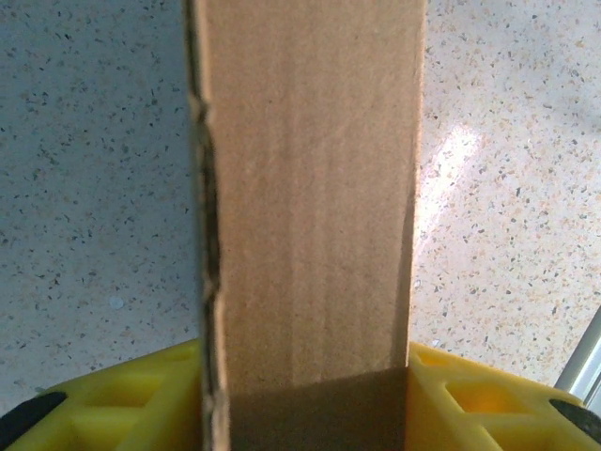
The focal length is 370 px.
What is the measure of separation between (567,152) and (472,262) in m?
0.09

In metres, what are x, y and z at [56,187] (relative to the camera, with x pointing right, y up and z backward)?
(-0.126, 0.019, -0.188)

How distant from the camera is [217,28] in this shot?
0.179 ft

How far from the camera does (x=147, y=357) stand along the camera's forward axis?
0.256ft

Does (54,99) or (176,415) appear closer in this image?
(176,415)

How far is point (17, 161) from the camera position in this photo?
0.18 m

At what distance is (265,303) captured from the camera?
6.3 centimetres

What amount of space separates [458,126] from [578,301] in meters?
0.15

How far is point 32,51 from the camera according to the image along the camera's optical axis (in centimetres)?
17.9

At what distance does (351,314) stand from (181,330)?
0.17 m

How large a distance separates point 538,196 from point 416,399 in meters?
0.21

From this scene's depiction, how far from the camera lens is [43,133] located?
18.4cm

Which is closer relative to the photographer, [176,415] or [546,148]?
[176,415]

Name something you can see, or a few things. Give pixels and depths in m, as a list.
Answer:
- cardboard panel (310, 189): 0.061 m

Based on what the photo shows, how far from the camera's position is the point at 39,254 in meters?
0.19

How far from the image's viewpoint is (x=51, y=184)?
7.37 inches

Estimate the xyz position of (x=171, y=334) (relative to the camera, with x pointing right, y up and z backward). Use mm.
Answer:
(-73, -62, -206)

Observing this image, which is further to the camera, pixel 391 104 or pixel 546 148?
pixel 546 148
